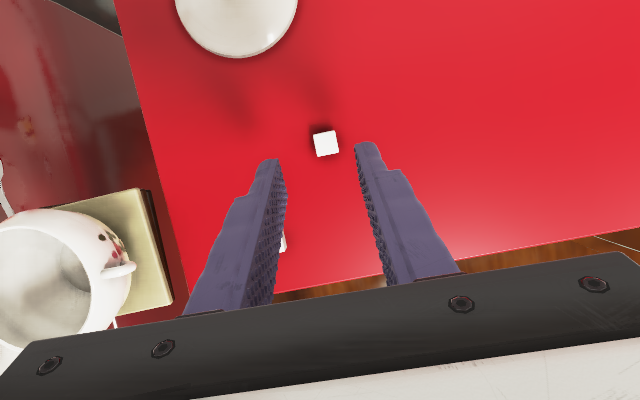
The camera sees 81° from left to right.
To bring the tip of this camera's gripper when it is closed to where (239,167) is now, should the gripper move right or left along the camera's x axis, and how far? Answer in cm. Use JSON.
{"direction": "left", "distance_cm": 5.7}

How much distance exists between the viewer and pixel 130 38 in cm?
25.8

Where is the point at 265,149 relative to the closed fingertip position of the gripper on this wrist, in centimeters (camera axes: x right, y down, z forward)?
(-3.8, -1.9, 5.6)

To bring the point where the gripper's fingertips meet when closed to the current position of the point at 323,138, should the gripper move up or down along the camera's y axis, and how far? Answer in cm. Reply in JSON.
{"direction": "up", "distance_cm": 2.5}

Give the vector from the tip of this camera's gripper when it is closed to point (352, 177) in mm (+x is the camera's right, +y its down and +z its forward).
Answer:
(23, 0, 56)

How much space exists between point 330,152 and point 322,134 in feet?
0.043

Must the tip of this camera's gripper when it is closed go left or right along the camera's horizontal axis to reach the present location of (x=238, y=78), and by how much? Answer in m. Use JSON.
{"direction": "left", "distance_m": 0.056}

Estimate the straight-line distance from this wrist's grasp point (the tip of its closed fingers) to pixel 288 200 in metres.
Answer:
0.066

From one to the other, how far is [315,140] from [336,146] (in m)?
0.015

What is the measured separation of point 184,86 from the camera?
26.1cm

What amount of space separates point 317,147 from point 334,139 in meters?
0.012

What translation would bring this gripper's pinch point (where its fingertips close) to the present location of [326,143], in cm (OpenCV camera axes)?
(0.4, -2.1, 4.2)

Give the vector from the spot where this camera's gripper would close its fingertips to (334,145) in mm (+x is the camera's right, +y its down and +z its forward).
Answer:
(10, -20, 42)

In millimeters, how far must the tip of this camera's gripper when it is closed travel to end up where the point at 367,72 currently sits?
90

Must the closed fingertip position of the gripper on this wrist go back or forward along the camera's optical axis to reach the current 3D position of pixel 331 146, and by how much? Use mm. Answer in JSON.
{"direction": "forward", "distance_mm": 42}

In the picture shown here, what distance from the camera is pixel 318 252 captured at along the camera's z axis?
10.71 inches

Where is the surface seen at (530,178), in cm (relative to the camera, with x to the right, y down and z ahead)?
(14.5, -1.5, 25.7)

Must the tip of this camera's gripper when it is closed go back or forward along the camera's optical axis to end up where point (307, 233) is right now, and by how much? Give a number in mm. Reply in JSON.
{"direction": "forward", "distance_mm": 63}

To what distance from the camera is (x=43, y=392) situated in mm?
70

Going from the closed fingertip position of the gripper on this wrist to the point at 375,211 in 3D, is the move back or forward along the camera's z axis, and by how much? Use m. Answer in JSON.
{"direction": "back", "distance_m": 0.076}
